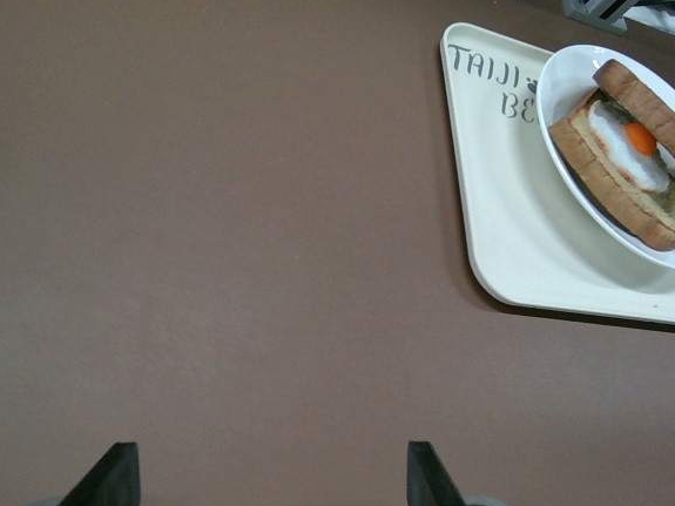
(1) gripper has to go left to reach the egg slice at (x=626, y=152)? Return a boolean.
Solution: false
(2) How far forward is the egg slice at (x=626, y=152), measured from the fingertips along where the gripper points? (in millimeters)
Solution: That'd be 212 millimetres.
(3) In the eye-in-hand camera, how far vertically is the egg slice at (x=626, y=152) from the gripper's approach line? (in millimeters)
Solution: Estimate: 147 millimetres up.
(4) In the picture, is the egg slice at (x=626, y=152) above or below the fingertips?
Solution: In the picture, the egg slice at (x=626, y=152) is above the fingertips.
